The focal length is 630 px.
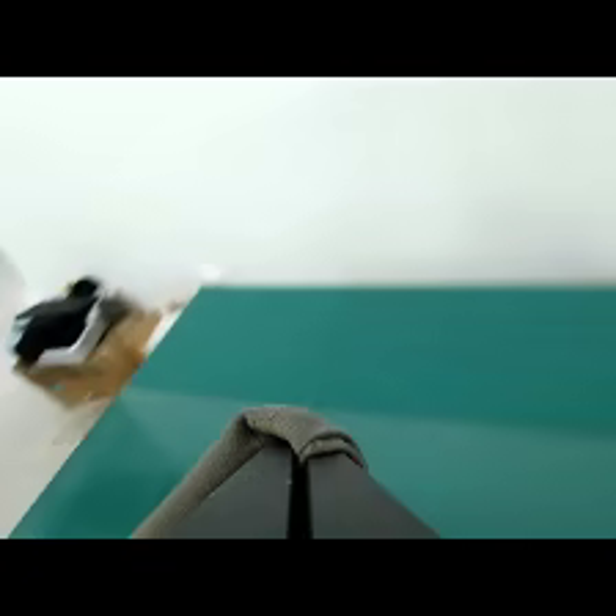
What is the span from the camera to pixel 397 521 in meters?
0.136
